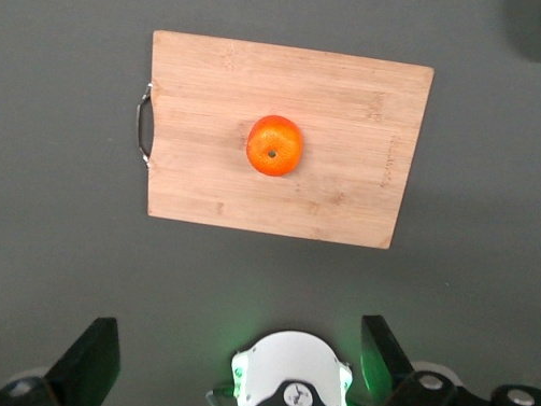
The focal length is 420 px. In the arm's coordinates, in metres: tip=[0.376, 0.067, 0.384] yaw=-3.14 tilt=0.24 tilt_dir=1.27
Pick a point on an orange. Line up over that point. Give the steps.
Orange: pixel (274, 145)
Spot straight below the gripper: (278, 152)
Offset right in the image ≈ -0.003 m
Offset up in the image ≈ 0.007 m
Image right, in the arm's axes = (cos(yaw), sin(yaw)) = (cos(-3.14), sin(-3.14)) = (-1.000, -0.002)
Image up, in the arm's axes = (-sin(yaw), cos(yaw)) = (0.002, -1.000)
Move = offset right × image right + offset up × image up = -0.003 × (-1.000, -0.002) + 0.007 × (0.002, -1.000) = (0.003, -0.007) m
New position = tip + move = (0.376, 0.067) + (0.003, -0.007) = (0.379, 0.060) m
Length of the move = √(0.003² + (-0.007)²) = 0.008 m
Lined up to begin with (within 0.02 m)? 0.008 < 0.02, so yes
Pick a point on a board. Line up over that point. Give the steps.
Board: pixel (351, 107)
Spot straight below the gripper: (278, 152)
Offset right in the image ≈ 0.086 m
Offset up in the image ≈ 0.042 m
Image right, in the arm's axes = (cos(yaw), sin(yaw)) = (cos(-3.14), sin(-3.14)) = (-1.000, -0.002)
Image up, in the arm's axes = (-sin(yaw), cos(yaw)) = (0.002, -1.000)
Move = offset right × image right + offset up × image up = 0.086 × (-1.000, -0.002) + 0.042 × (0.002, -1.000) = (-0.086, -0.042) m
New position = tip + move = (0.376, 0.067) + (-0.086, -0.042) = (0.290, 0.025) m
Length of the move = √((-0.086)² + (-0.042)²) = 0.096 m
Lined up to begin with (within 0.02 m)? 0.096 ≥ 0.02, so no
